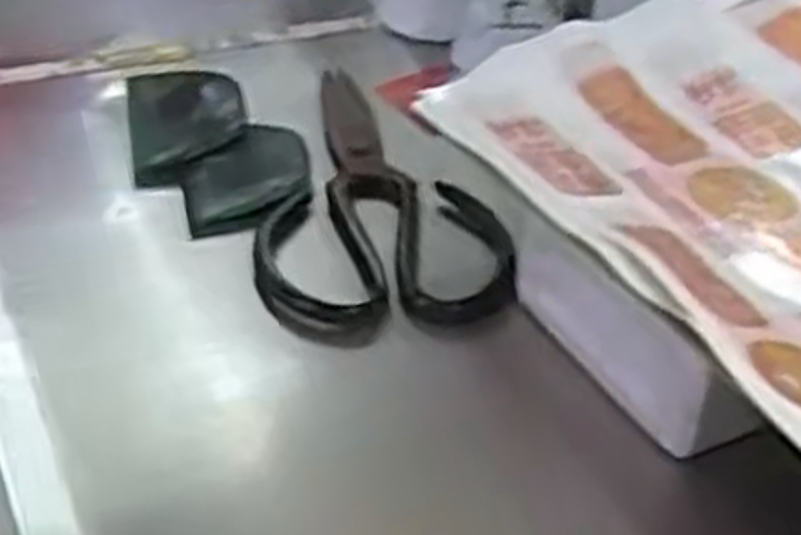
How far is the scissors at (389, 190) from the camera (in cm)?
58.1
